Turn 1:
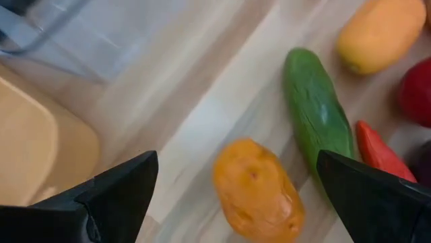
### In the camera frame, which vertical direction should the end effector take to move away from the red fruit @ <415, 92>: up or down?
Down.

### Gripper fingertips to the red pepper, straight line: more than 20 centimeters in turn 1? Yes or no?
No.

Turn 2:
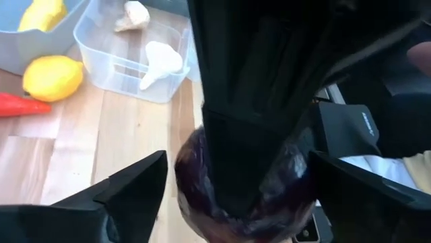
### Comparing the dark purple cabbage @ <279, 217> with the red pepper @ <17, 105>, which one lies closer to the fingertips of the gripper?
The dark purple cabbage.

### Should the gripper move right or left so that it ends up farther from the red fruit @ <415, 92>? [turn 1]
Left.

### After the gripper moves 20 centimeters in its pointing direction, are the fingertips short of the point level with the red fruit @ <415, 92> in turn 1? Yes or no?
No.

